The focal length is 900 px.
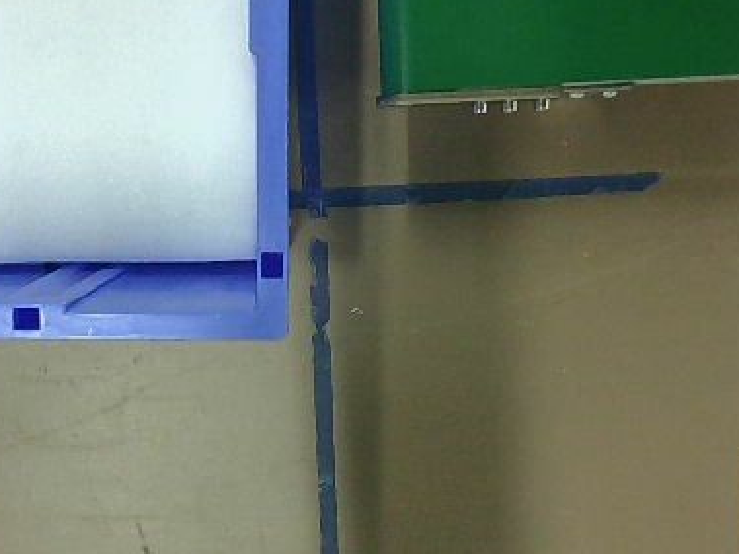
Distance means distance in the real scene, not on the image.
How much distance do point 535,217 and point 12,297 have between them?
273 millimetres

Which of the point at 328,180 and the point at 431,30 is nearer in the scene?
the point at 431,30

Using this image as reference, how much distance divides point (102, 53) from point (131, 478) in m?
0.230

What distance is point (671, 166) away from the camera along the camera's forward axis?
0.497m

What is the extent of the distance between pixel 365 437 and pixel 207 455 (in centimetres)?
8.9

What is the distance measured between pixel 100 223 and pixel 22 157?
1.98 inches

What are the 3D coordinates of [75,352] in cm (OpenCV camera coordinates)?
(-16.1, 4.1, 48.3)

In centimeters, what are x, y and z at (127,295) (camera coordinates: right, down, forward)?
(-10.5, 0.8, 38.4)

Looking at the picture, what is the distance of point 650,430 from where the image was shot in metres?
0.514

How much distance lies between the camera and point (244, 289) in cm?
40.8

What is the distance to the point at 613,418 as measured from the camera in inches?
20.13

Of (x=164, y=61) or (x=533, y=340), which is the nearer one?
(x=164, y=61)

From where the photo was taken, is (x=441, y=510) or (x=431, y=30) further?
(x=441, y=510)

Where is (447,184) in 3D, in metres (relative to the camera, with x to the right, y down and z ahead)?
(0.041, -0.050, 0.489)

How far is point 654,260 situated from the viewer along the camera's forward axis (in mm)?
503

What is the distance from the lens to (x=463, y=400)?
504 millimetres

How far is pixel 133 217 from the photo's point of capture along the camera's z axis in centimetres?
44.5

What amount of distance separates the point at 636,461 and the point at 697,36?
23.2 cm

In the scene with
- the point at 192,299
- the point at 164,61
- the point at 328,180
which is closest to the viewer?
the point at 192,299

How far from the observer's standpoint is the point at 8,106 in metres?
0.435

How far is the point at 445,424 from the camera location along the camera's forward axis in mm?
504

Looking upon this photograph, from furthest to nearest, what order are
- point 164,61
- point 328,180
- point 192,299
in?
point 328,180 > point 164,61 > point 192,299
